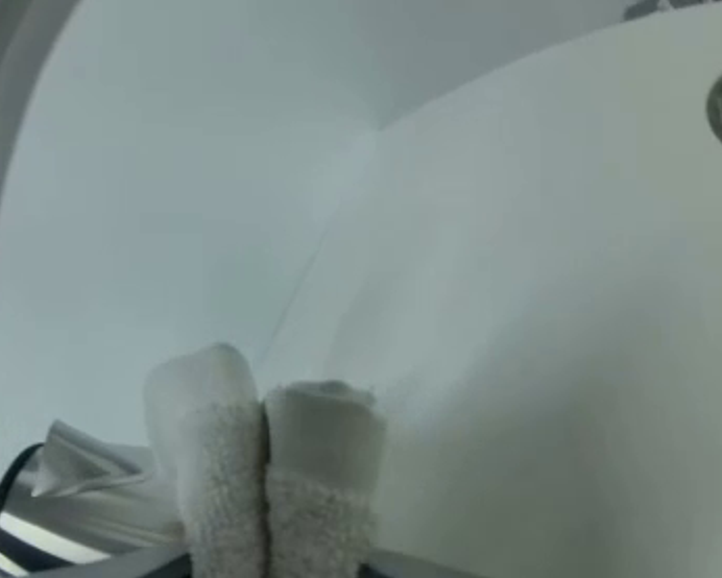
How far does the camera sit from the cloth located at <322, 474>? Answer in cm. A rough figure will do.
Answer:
7 cm
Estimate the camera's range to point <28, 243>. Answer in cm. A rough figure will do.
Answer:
35 cm
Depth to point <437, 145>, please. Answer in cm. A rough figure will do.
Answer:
32 cm
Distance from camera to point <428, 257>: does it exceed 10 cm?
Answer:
Yes
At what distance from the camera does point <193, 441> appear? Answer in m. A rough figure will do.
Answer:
0.07 m
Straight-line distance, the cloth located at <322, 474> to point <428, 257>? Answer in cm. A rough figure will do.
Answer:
21 cm
